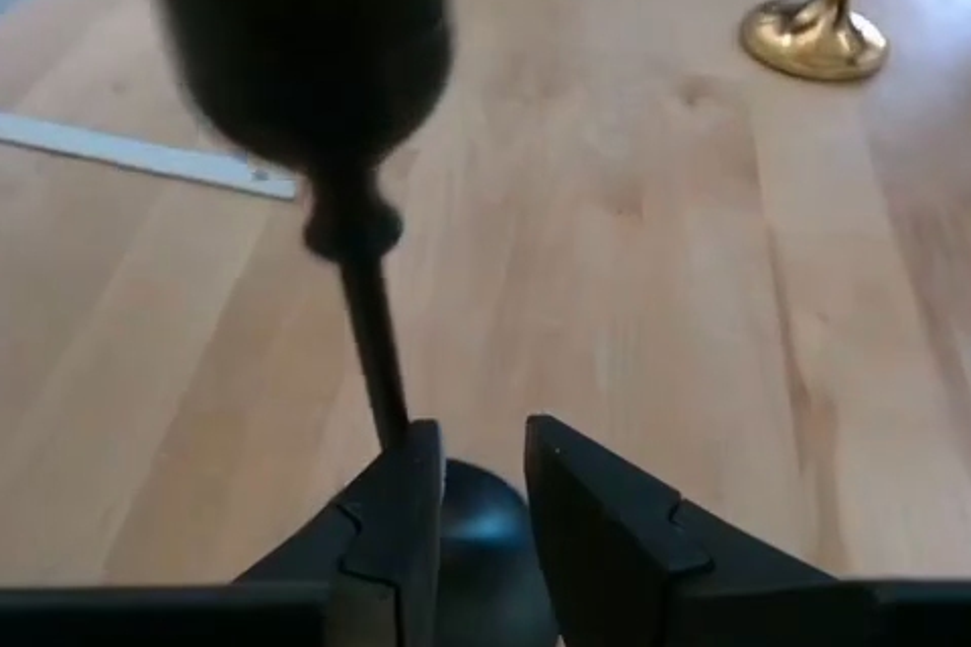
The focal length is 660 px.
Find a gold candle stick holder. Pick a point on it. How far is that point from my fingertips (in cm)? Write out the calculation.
Where the fingertips would meet: pixel (475, 439), depth ≈ 11.0 cm
Gold candle stick holder: pixel (803, 35), depth ≈ 31.1 cm
Forward = object depth - fingertip depth = 31.1 - 11.0 = 20.1 cm
Right of the fingertips ≈ 17.6 cm
Down from the fingertips ≈ -15.8 cm
Distance = √(forward² + right² + down²) = √(20.1² + 17.6² + (-15.8)²) = 31.0 cm
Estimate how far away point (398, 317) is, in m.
0.227
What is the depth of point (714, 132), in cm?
28.6
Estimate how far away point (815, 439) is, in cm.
19.8
